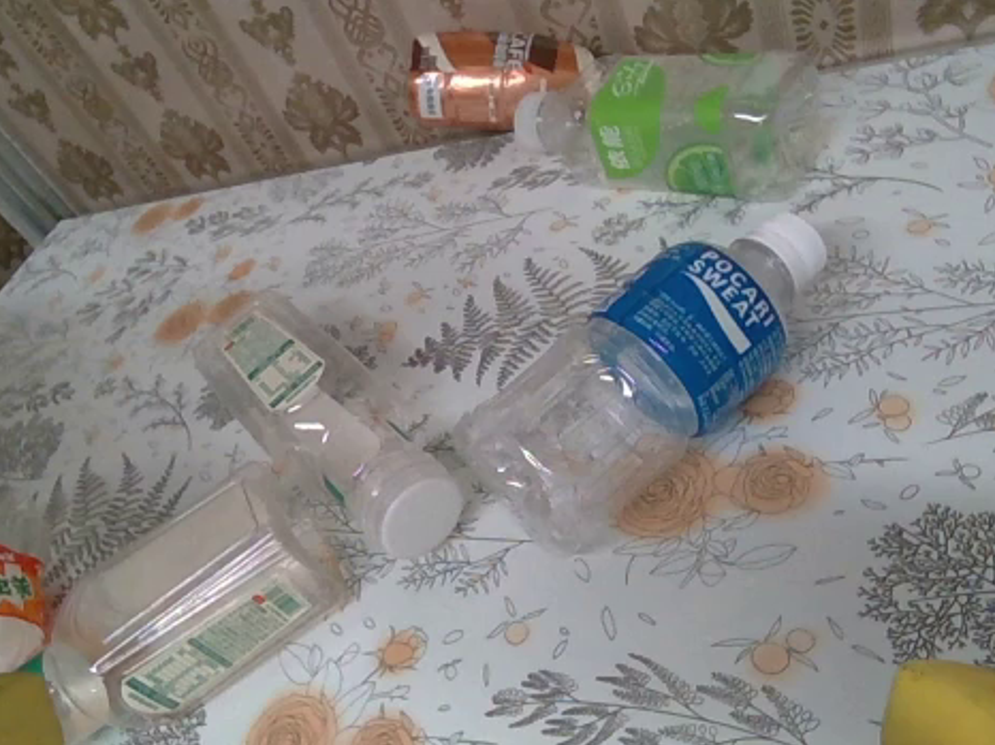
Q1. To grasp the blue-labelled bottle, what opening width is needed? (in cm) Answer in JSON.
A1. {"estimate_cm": 5.9}

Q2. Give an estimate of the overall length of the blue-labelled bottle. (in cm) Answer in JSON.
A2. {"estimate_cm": 15.5}

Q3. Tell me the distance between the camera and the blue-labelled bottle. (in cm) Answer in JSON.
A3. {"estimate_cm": 29.1}

